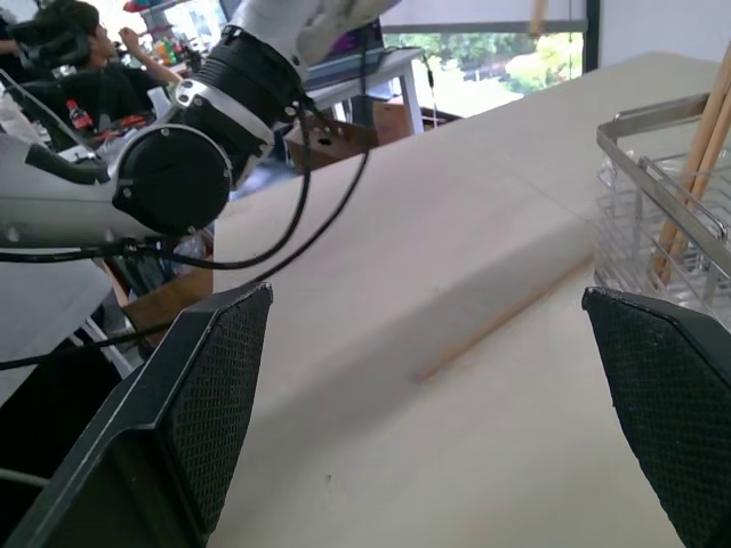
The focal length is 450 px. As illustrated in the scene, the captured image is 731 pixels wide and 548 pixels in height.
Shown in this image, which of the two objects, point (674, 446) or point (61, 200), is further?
point (61, 200)

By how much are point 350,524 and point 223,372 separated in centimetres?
23.0

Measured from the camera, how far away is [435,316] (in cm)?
38.3

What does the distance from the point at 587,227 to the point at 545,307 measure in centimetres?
12.2

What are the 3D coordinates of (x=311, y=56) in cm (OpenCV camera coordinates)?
(-3.4, -14.5, 30.0)

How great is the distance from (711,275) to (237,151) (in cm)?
26.3

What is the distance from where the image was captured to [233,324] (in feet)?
0.26

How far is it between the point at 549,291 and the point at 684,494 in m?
0.32

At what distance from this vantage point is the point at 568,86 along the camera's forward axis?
0.74 metres

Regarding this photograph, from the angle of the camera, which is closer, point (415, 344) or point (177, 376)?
point (177, 376)

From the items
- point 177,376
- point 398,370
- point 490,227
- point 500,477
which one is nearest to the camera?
point 177,376

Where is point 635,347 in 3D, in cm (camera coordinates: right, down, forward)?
(5.0, 1.4, 8.2)

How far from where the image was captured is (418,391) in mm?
327

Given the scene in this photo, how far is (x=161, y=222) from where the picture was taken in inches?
10.75

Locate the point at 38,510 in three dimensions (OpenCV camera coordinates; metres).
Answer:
(-0.036, 0.026, 0.050)

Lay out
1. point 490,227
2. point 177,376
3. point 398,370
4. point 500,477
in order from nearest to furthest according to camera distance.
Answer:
point 177,376 → point 500,477 → point 398,370 → point 490,227

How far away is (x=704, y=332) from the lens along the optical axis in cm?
6.9

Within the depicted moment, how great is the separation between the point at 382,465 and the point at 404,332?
0.12 meters

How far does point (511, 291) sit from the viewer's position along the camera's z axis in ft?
1.27

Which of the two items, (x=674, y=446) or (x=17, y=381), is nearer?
(x=674, y=446)

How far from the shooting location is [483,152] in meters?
0.62

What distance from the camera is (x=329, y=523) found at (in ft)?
0.87
